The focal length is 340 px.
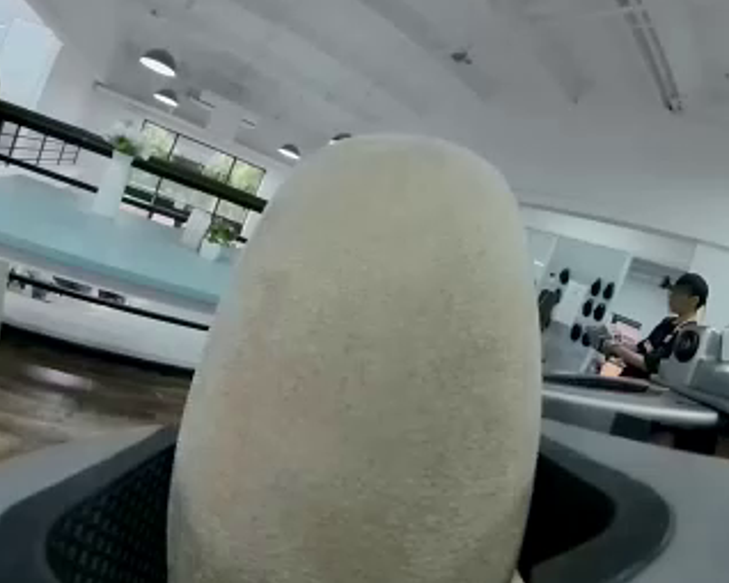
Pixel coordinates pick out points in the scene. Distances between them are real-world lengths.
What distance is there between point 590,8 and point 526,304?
12.446ft

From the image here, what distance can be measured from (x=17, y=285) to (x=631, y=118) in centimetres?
552.8

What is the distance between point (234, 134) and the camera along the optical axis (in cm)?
664.2

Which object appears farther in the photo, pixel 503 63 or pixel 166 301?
pixel 503 63

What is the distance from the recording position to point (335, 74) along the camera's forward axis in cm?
481.8

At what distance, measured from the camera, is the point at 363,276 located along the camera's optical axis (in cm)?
8.9

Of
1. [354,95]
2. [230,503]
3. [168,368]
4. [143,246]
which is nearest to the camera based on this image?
[230,503]

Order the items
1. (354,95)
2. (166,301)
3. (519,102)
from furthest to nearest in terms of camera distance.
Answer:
(354,95)
(519,102)
(166,301)

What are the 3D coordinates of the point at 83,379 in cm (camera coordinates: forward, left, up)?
(123.9, 121.1, -41.9)

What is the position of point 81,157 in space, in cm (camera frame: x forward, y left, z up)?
(548.8, 583.7, 265.9)

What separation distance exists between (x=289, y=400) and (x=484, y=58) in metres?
4.669

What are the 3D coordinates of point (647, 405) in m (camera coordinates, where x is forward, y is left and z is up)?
(0.118, -0.114, -0.048)

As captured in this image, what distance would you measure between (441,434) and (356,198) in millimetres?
66

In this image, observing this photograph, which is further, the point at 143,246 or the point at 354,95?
the point at 354,95

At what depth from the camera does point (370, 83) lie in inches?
191.56

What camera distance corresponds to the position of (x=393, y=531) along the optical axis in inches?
3.19

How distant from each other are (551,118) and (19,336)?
17.491 feet

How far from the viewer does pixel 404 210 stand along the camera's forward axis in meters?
0.093

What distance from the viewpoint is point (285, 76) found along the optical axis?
509.9 centimetres

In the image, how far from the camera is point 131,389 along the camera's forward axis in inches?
54.30

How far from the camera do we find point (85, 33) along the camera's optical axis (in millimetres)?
3506

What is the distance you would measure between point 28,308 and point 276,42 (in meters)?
4.912

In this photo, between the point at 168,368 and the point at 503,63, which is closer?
the point at 168,368
